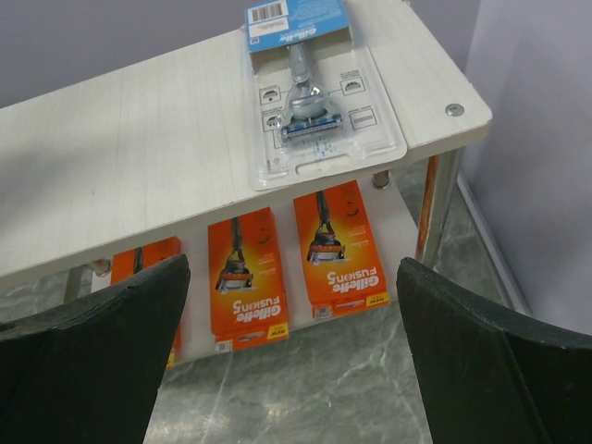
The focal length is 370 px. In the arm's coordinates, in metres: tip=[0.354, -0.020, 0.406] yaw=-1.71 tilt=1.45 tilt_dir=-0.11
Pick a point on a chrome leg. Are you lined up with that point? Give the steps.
Chrome leg: pixel (442, 166)
Where the gripper would land if lowered vertically: (363, 393)
Gap right in the picture ≈ 0.092 m
Gap up in the picture ≈ 0.119 m
Picture right, in the arm's axes = (cos(yaw), sin(yaw)) = (cos(-1.71), sin(-1.71)) = (-0.139, -0.990)
Picture up, in the arm's axes = (-sin(yaw), cos(yaw)) = (0.990, -0.139)
Move = gap right · picture right + gap up · picture up = 0.092 · (-0.139, -0.990) + 0.119 · (0.990, -0.139) = (0.105, -0.108) m
New position = tip + move = (0.354, -0.020) + (0.105, -0.108) = (0.459, -0.128) m
Length of the move = √(0.105² + (-0.108)²) = 0.151 m
Lined up (within 0.02 m)? 0.151 ≥ 0.02, so no
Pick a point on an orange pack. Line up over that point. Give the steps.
Orange pack: pixel (247, 291)
Where the gripper would land if lowered vertically: (363, 393)
Gap right in the picture ≈ -0.137 m
Gap up in the picture ≈ 0.116 m
Picture right, in the arm's axes = (cos(yaw), sin(yaw)) = (cos(-1.71), sin(-1.71)) = (-0.139, -0.990)
Picture up, in the arm's axes = (-sin(yaw), cos(yaw)) = (0.990, -0.139)
Move = gap right · picture right + gap up · picture up = -0.137 · (-0.139, -0.990) + 0.116 · (0.990, -0.139) = (0.134, 0.120) m
New position = tip + move = (0.354, -0.020) + (0.134, 0.120) = (0.488, 0.100) m
Length of the move = √(0.134² + 0.120²) = 0.180 m
Already lined up (within 0.02 m)? 0.180 ≥ 0.02, so no
